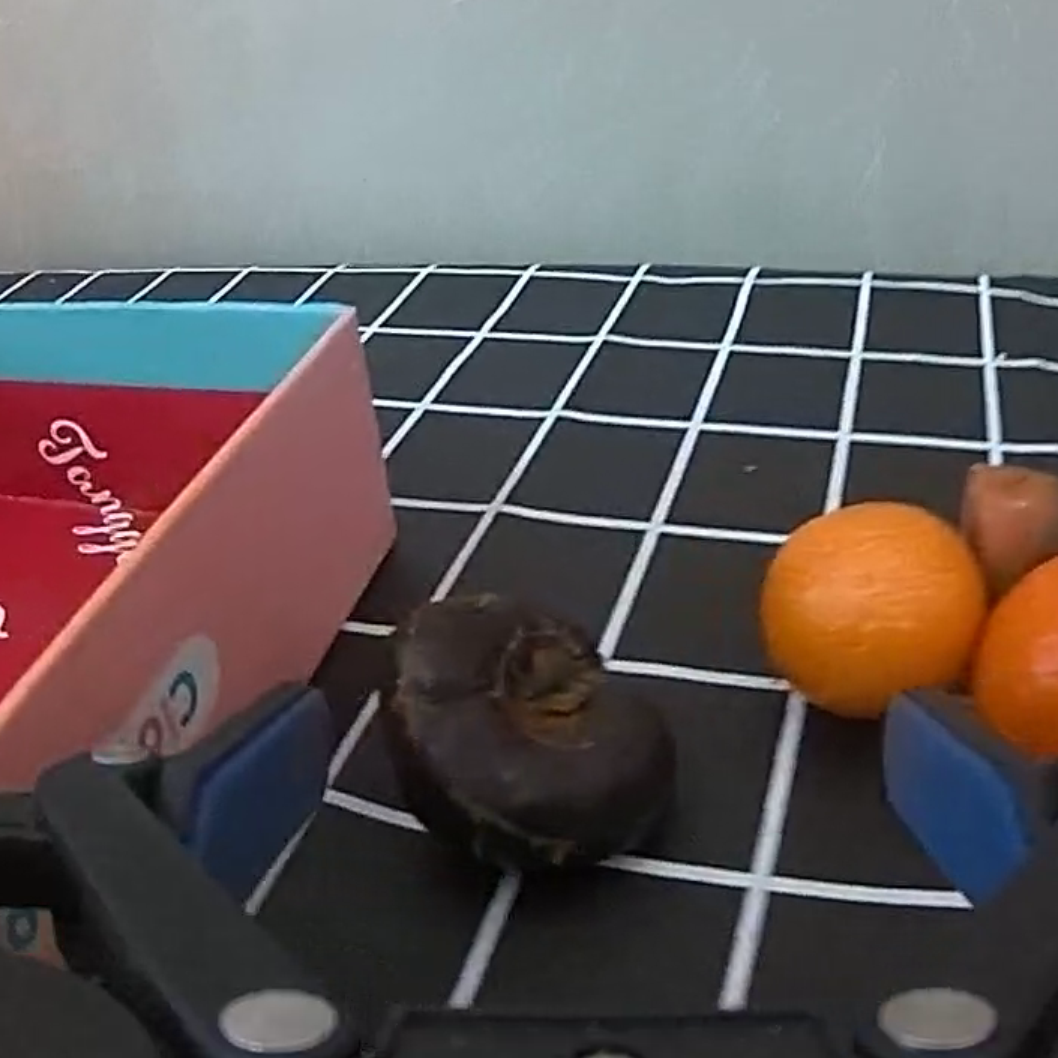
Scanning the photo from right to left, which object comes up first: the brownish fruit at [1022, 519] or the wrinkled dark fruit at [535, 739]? The brownish fruit.
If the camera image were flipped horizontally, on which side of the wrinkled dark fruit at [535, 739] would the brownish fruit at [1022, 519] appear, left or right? Left.
